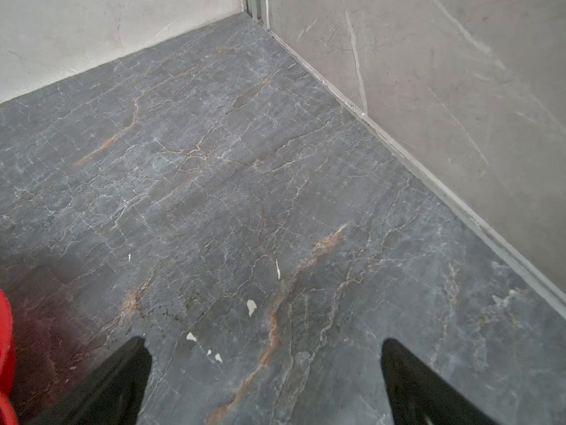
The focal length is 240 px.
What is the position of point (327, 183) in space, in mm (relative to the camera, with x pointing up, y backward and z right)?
(25, -228, 41)

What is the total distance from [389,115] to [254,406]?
1.000 feet

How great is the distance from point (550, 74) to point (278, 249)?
0.224 meters

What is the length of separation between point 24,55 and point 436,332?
55.2cm

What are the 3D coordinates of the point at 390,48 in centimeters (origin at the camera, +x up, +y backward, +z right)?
(16.3, -25.9, 11.3)

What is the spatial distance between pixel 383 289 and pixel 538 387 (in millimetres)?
99

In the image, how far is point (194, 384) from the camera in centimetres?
15.9

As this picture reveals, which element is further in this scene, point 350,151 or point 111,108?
point 111,108

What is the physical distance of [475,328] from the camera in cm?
17.4

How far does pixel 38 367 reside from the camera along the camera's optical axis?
162 millimetres

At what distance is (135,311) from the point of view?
0.180 m

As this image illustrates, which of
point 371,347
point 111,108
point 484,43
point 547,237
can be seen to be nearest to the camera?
point 371,347

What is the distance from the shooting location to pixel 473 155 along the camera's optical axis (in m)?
0.238

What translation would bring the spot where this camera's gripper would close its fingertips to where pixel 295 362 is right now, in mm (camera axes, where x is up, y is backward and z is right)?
(-47, -71, 15)

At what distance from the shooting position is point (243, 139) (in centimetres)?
25.6

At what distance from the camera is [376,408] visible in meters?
0.154

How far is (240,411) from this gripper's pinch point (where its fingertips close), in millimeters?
94

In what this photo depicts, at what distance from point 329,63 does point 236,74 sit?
133mm

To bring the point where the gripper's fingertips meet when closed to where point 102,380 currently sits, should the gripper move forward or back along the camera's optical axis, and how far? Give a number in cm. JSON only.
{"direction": "back", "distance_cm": 3.1}

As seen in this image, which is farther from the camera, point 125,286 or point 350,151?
point 350,151

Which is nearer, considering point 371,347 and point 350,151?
point 371,347

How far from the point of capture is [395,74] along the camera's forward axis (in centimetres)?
26.6

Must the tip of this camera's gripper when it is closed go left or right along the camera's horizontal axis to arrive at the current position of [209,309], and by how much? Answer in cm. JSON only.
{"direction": "left", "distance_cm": 5.0}

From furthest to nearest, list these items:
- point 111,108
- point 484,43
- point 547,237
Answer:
1. point 111,108
2. point 547,237
3. point 484,43

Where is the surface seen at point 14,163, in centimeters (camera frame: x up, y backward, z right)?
(5.2, -24.9, -30.4)

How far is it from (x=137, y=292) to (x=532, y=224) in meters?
0.344

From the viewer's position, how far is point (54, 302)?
18.2 centimetres
